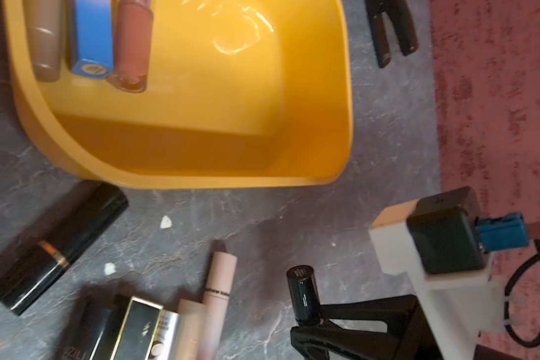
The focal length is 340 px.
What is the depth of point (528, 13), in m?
0.566
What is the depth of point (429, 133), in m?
0.598
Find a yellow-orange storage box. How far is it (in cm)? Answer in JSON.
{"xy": [320, 81], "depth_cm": 29.2}
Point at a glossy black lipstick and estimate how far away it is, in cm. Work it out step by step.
Location: (302, 296)
Opposite edges: (298, 265), (310, 325)
Apparent span = sqrt((310 - 298)**2 + (325 - 265)**2) = 61 px
Real span ~ 4.3 cm
Depth = focal length * real span / apparent span = 340 * 4.3 / 61 = 24.0 cm
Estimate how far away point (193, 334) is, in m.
0.228
